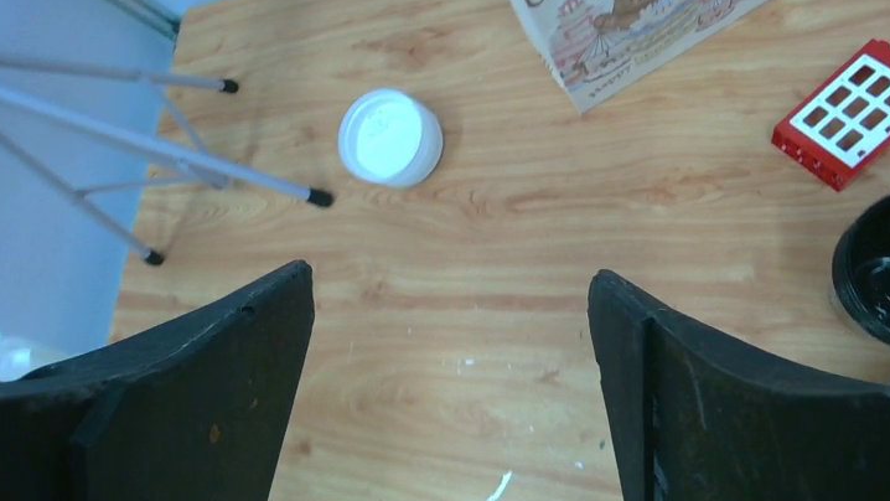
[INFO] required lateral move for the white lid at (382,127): Left.
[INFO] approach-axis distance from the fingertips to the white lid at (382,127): 0.325 metres.
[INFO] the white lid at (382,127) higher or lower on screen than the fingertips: Higher.
